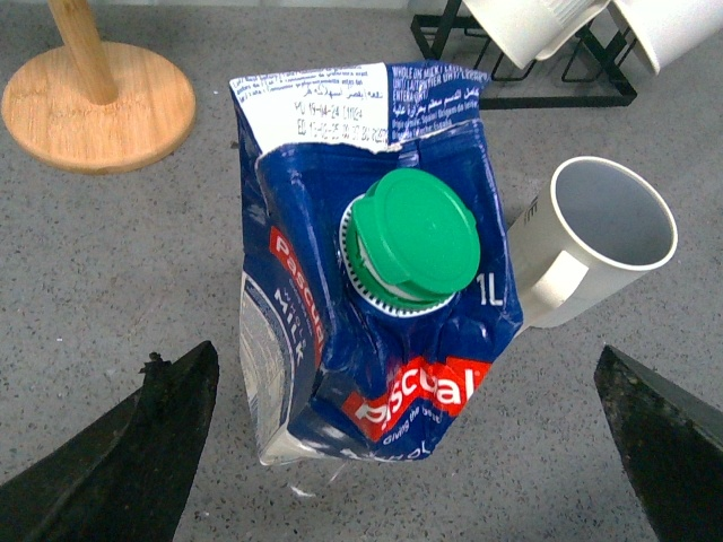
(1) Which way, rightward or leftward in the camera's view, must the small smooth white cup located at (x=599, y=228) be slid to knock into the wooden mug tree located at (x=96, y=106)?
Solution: leftward
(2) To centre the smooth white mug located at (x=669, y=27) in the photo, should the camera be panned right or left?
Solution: right
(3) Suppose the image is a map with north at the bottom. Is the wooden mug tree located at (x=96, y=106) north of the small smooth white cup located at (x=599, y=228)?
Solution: no
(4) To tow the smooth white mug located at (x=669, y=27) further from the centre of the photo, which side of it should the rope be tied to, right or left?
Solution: right
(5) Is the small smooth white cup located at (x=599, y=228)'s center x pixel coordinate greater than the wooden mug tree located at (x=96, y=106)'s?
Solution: yes
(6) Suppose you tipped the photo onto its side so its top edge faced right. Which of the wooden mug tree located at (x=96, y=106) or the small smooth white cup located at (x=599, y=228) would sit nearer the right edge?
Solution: the wooden mug tree
